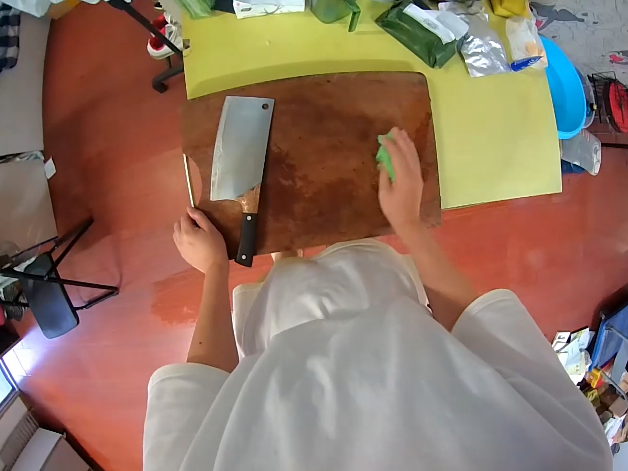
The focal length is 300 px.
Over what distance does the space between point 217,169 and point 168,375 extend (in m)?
0.33

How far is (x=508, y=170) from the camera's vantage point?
518mm

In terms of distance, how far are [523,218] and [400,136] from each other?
54.10 inches

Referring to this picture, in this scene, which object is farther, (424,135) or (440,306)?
(424,135)

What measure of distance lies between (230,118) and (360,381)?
0.44 metres

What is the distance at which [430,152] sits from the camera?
0.49m

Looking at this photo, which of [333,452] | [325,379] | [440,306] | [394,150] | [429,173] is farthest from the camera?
[429,173]

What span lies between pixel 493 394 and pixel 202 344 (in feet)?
1.14

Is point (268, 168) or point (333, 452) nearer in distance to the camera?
point (333, 452)

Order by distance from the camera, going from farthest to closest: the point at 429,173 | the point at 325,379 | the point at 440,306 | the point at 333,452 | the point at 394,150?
the point at 429,173 > the point at 394,150 > the point at 440,306 > the point at 325,379 > the point at 333,452

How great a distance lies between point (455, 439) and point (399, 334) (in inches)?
5.36

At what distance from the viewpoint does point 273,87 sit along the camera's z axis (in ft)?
1.49

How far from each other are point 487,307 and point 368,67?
43.3cm

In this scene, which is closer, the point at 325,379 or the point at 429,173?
the point at 325,379

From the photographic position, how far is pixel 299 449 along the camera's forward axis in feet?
0.59

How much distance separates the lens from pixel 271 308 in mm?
434

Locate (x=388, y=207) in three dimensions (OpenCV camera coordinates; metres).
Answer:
(0.119, -0.045, 0.460)

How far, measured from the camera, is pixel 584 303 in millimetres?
1627

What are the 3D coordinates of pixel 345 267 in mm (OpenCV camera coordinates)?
(51, 53, 483)

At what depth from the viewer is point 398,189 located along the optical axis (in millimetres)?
446

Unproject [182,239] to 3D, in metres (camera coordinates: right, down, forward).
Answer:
(-0.226, 0.003, 0.471)

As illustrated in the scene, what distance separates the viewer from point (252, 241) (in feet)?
1.61

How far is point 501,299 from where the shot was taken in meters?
0.31
